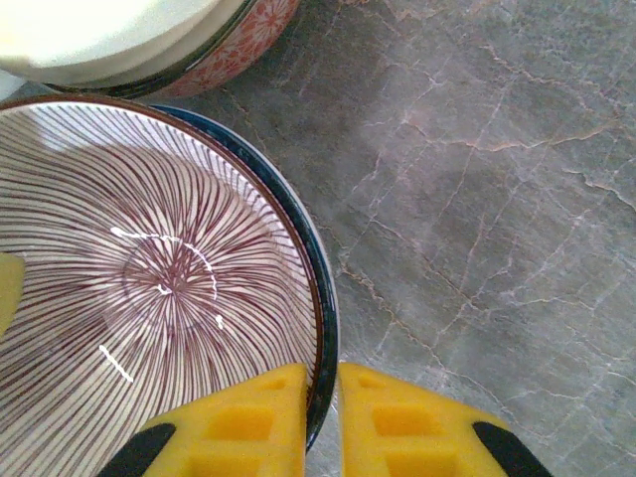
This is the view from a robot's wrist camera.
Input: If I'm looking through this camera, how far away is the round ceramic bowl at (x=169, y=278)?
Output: About 137 mm
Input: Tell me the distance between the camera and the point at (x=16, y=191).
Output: About 108 mm
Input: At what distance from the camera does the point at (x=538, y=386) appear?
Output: About 127 mm
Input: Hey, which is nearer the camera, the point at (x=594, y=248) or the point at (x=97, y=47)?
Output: The point at (x=97, y=47)
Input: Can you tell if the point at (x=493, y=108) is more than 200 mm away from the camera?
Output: No
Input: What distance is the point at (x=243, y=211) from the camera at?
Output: About 116 mm
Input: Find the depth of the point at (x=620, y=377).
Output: About 119 mm
